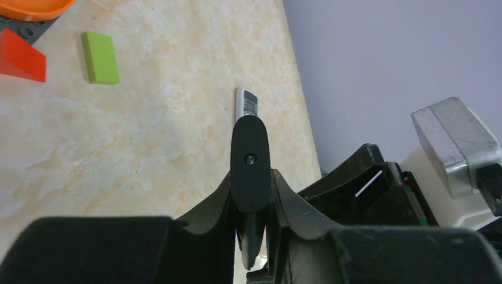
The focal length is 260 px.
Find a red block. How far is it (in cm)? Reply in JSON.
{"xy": [23, 64], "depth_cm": 20.3}
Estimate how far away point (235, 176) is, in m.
0.093
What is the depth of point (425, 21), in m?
0.615
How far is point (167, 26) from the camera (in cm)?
35.5
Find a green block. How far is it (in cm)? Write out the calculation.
Pixel: (96, 41)
Opposite edges: (95, 33), (105, 84)
Span in the image = sqrt((105 - 95)^2 + (84 - 33)^2) = 52 px
Actual span ≈ 5.3 cm
Distance = focal length * actual span / span in the image = 260 * 5.3 / 52 = 26.5 cm
